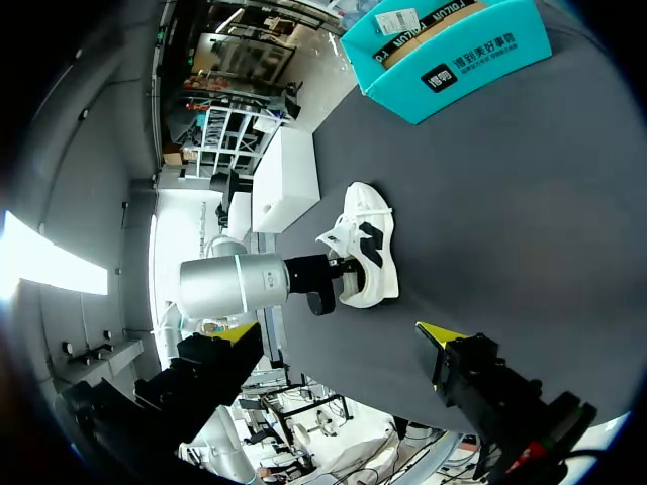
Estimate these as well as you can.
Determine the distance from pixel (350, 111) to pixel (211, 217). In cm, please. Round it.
Approximately 459 cm.
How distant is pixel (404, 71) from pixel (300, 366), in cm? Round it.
Approximately 107 cm.
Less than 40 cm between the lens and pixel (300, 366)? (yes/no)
No.
